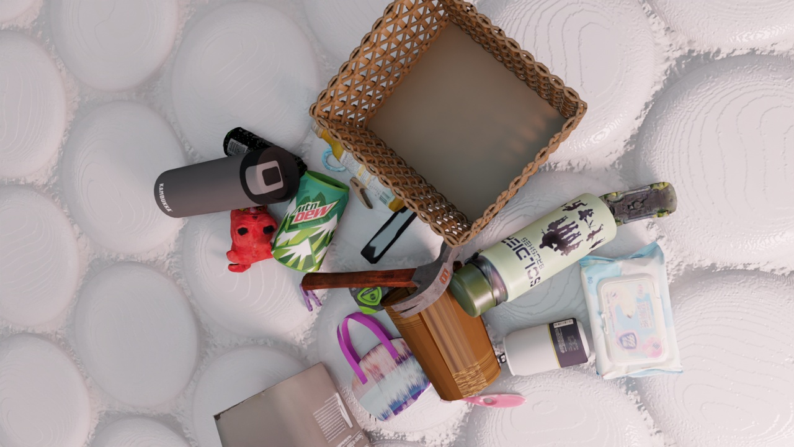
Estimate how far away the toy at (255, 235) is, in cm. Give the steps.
Opposite edges: (245, 208), (245, 270)
Actual size across the line of sight: about 10.4 cm
Size in pixels = 270 - 208 = 62 px
Focal length: about 570 px
Distance = focal length * actual size / size in pixels = 570 * 10.4 / 62 = 95.6 cm
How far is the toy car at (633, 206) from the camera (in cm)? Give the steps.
Opposite edges: (609, 210), (676, 195)
Actual size across the line of sight: about 9.5 cm
Size in pixels = sqrt((676 - 609)^2 + (210 - 195)^2) = 69 px
Distance = focal length * actual size / size in pixels = 570 * 9.5 / 69 = 78.5 cm
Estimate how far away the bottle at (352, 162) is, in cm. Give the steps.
Opposite edges: (312, 129), (400, 210)
Actual size across the line of sight: about 18.2 cm
Size in pixels = sqrt((400 - 312)^2 + (210 - 129)^2) = 120 px
Distance = focal length * actual size / size in pixels = 570 * 18.2 / 120 = 86.5 cm
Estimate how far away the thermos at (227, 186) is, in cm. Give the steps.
Opposite edges: (155, 202), (298, 169)
Actual size across the line of sight: about 22.9 cm
Size in pixels = sqrt((298 - 155)^2 + (202 - 169)^2) = 147 px
Distance = focal length * actual size / size in pixels = 570 * 22.9 / 147 = 88.8 cm
